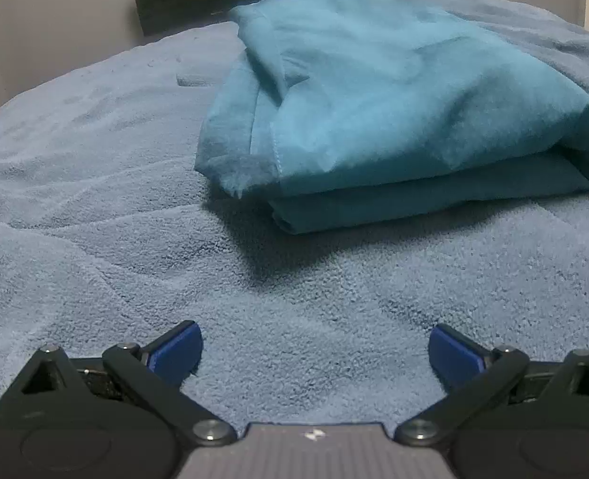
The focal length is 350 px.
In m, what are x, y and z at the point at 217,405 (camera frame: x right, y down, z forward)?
(-0.033, 0.070, 0.135)

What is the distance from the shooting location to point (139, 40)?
1.56 m

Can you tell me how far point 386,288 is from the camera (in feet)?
0.54

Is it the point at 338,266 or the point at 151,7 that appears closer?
the point at 338,266

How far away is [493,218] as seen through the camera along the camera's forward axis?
18.4 cm

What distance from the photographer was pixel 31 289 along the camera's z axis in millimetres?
177

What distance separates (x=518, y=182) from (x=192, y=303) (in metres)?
0.20

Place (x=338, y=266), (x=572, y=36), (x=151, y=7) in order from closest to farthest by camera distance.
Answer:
(x=338, y=266) → (x=572, y=36) → (x=151, y=7)

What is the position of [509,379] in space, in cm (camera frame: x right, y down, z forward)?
(5.3, 3.5, 7.1)

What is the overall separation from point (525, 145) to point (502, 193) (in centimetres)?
3.4

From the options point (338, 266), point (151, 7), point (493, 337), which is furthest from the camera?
point (151, 7)

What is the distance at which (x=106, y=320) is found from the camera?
16.6 cm

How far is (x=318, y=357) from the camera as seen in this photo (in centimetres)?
14.5

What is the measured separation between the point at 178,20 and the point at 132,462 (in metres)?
1.84

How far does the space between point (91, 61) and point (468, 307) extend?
7.170ft

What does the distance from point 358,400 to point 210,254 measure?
113mm

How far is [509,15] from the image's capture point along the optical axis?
1.819ft

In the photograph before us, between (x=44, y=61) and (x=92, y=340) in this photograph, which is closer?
(x=92, y=340)

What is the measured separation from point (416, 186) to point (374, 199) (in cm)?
2.6

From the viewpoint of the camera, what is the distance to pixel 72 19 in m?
1.40

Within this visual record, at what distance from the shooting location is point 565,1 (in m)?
1.41

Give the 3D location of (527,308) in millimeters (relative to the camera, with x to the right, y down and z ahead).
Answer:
(116, 35, 145)

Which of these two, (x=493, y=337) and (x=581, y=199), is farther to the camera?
(x=581, y=199)
